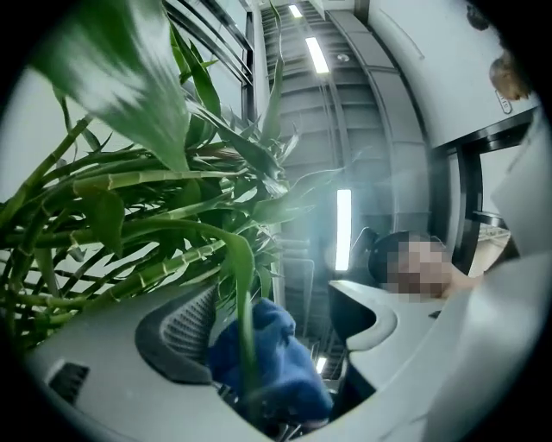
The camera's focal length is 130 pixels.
Is point x=375, y=218 nearer than 10 feet to the camera or not?
Answer: yes
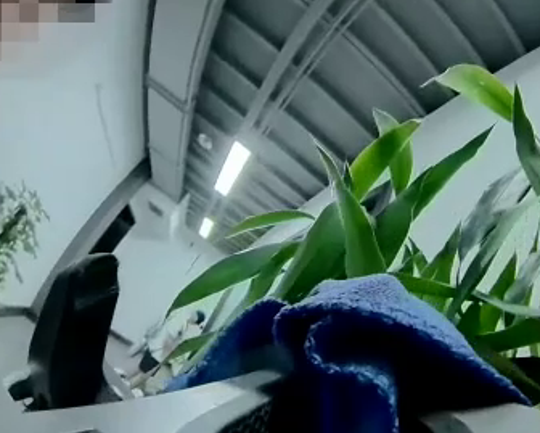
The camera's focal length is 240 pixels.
Is point x=407, y=49 nearer than 10 feet to the camera or not?
Answer: yes
